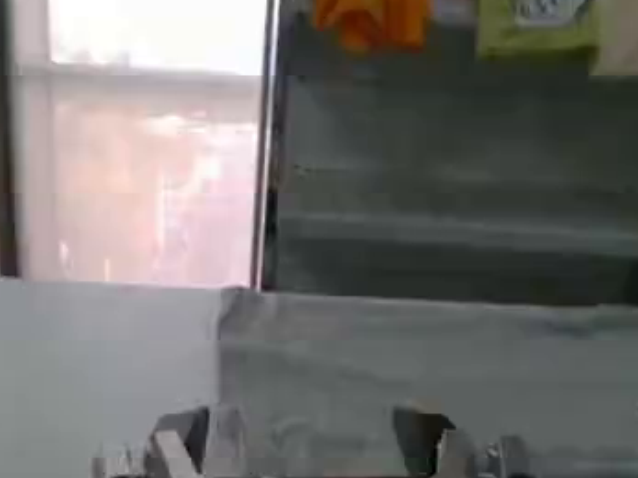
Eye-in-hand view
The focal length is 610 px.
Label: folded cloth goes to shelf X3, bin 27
Prompt: Depth reading at the spot at (510, 429) in m? Format: JSON
Response: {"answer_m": 0.34}

Prompt: Need the closer of the spot at (13, 131) and the point at (414, 370) to the camera. Format: JSON
Response: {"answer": "point at (414, 370)"}

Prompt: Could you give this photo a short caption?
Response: Gripper over a partly covered table

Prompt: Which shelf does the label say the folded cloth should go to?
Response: The label says the folded cloth should go to shelf X3.

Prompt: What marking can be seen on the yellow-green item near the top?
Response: A pale patch with dark markings

Prompt: The spot at (296, 72): less than 1 m from camera? Format: JSON
Response: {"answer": false}

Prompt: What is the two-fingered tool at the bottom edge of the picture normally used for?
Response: It is used for grasping and holding objects.

